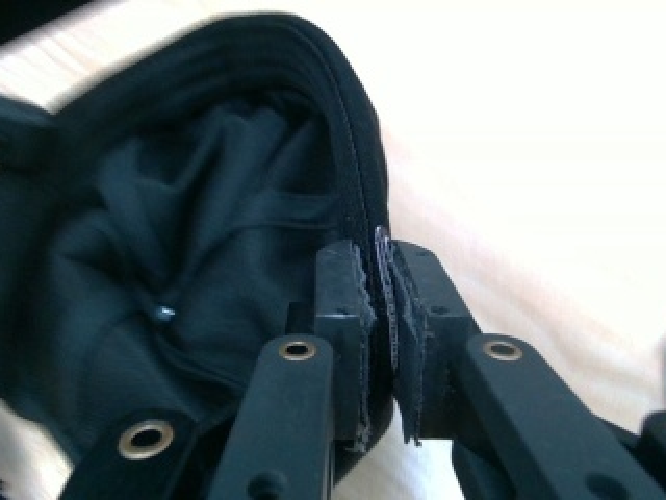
How far is it from the surface at (x=548, y=203) over to the surface at (x=227, y=346)?
(a) 9.7 centimetres
(b) 14.9 centimetres
(c) 23.0 centimetres
b
Estimate depth: the surface at (x=219, y=159).
(a) 28.6 centimetres
(b) 20.1 centimetres
b
Is it the case that the surface at (x=548, y=203) lies farther from the camera than the surface at (x=227, y=346)?
(a) Yes
(b) No
a
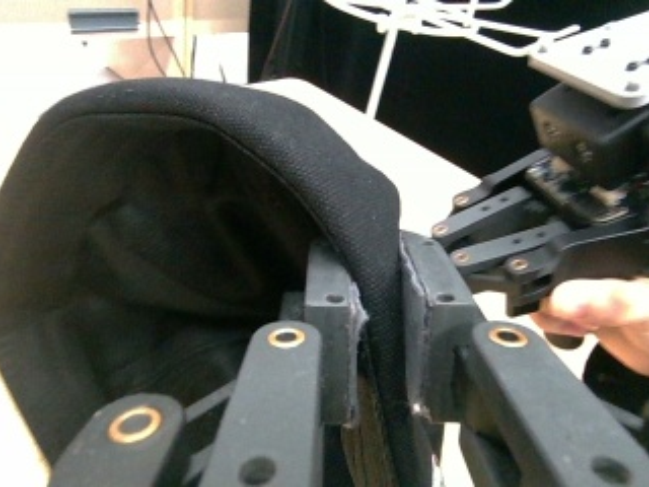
How far is it from the surface at (x=21, y=303) over to the surface at (x=104, y=155)?
(a) 15.8 centimetres
(b) 7.5 centimetres
b
Estimate depth: the surface at (x=142, y=220).
(a) 17.5 centimetres
(b) 30.5 centimetres
a
Is it the case that the surface at (x=327, y=252) lies farther from the camera than the surface at (x=21, y=303)?
(a) Yes
(b) No
b
